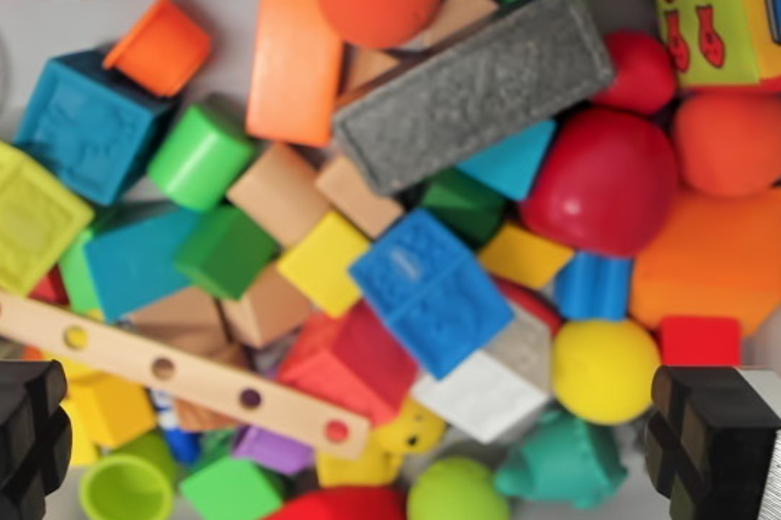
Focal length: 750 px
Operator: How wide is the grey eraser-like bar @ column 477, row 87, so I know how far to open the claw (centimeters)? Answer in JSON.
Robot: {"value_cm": 5.3}
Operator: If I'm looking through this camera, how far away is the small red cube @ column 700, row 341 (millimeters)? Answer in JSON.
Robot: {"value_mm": 416}
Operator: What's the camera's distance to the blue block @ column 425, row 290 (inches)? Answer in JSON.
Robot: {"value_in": 13.6}
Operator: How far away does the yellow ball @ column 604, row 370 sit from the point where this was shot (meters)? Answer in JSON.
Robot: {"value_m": 0.404}
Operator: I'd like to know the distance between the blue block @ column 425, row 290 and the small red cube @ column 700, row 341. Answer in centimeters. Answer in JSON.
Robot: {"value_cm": 17.1}
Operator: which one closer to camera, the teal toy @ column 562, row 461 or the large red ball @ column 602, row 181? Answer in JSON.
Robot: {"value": "large red ball"}
